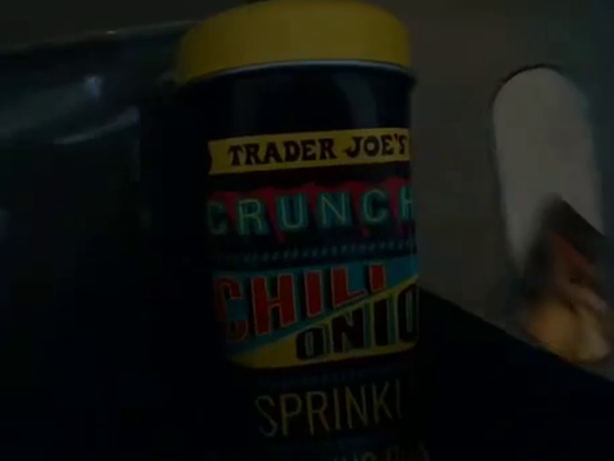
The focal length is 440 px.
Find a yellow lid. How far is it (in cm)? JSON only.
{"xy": [297, 28], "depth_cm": 7.0}
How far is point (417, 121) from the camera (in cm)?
14.5
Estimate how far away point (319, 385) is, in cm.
7.3
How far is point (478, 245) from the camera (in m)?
0.162
